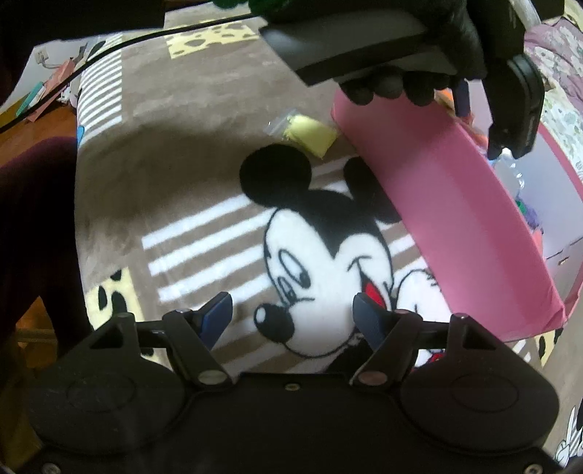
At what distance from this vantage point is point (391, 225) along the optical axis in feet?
0.761

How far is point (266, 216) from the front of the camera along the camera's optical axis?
221 millimetres

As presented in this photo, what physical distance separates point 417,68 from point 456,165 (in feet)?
0.240

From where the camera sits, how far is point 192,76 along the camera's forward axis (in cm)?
28.6

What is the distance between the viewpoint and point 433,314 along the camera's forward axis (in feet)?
0.664

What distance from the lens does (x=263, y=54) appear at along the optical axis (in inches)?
12.66

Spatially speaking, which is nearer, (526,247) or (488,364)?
(488,364)

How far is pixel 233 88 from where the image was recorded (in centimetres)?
28.1

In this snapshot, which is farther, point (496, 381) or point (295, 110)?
point (295, 110)

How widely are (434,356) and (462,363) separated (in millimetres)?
144

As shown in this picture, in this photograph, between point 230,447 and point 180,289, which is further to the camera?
point 180,289

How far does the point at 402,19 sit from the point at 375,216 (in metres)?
0.171

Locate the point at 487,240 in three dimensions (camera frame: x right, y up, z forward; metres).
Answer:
(0.132, -0.004, 0.150)

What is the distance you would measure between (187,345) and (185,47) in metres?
0.428

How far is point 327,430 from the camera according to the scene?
0.042 metres

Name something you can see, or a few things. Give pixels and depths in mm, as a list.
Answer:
- pale yellow bag [310,135]: 254 mm

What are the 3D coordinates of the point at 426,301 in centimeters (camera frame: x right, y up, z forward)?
(11.4, -5.6, 20.7)

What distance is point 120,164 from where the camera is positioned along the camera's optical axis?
22.7cm
